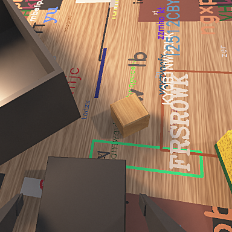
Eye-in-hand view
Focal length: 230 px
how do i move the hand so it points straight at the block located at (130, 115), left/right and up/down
1.9 in right, 2.0 in up
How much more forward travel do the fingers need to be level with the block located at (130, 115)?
2.3 in
